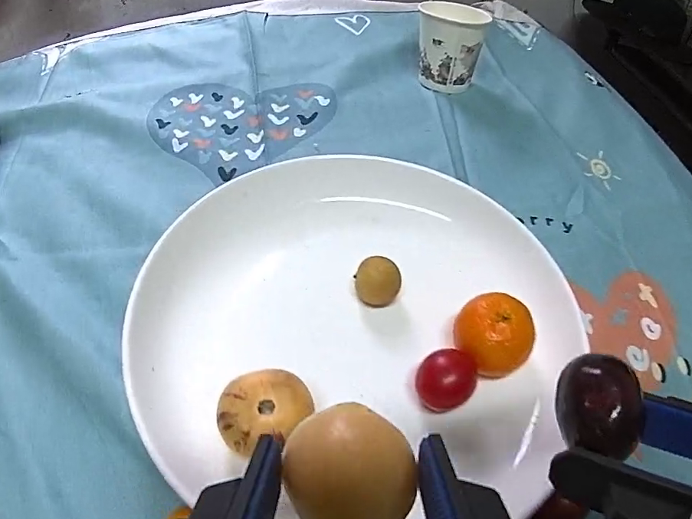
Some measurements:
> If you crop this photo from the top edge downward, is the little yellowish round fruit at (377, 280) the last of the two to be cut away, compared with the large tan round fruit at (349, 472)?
no
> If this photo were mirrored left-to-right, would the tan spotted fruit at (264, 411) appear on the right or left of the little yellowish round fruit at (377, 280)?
right
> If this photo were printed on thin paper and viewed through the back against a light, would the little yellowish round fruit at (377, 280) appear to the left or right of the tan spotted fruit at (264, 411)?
left
